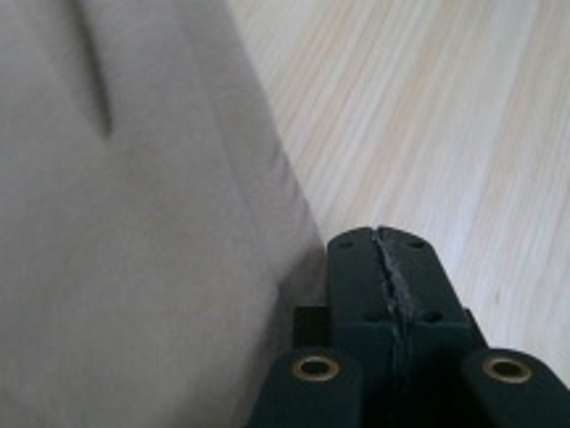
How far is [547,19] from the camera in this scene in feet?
0.562

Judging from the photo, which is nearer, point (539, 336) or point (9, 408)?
point (9, 408)

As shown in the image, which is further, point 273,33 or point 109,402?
point 273,33

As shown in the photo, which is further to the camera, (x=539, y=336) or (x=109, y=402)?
(x=539, y=336)

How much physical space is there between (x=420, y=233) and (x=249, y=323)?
46mm

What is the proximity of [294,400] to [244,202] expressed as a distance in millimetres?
69

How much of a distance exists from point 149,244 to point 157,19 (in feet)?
0.191

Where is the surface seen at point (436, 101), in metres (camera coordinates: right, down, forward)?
(0.040, -0.030, 0.151)

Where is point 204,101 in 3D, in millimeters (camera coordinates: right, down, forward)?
(-19, -26, 137)

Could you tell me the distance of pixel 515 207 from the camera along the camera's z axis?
14.2cm

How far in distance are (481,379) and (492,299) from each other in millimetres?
67

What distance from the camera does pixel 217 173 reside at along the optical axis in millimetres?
130

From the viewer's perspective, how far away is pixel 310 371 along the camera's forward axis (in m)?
0.073

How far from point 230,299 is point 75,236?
0.034 metres

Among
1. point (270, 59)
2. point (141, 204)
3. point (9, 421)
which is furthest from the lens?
point (270, 59)

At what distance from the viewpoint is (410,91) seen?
0.150 meters

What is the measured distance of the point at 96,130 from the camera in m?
0.129

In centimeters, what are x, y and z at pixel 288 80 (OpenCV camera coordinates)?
(0.1, -3.3, 14.4)

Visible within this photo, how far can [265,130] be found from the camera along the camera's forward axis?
0.450 ft

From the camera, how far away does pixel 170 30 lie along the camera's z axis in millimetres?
143

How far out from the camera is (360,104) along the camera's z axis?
145mm

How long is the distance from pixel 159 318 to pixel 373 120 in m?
0.071

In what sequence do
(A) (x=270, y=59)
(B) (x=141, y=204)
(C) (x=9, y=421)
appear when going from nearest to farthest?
(C) (x=9, y=421) → (B) (x=141, y=204) → (A) (x=270, y=59)
